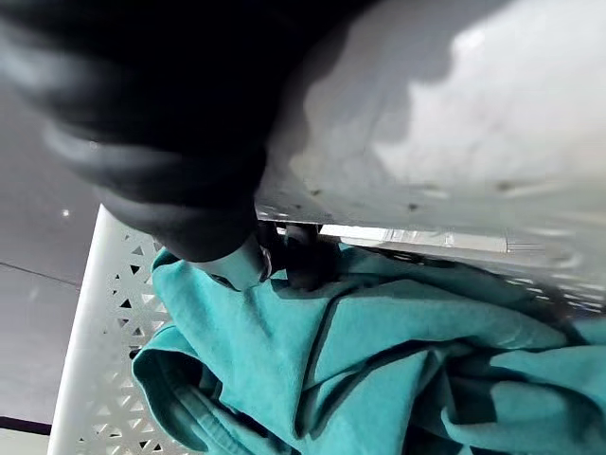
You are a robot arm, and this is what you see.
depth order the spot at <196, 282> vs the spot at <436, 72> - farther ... the spot at <196, 282>
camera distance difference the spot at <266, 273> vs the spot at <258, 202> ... 1.0 inches
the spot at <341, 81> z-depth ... 1.8 inches
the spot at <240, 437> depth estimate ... 5.3 inches
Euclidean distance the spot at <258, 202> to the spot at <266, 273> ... 1.3 inches
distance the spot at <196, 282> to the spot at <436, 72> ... 4.6 inches
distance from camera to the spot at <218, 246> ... 2.6 inches
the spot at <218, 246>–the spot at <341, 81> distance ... 1.7 inches
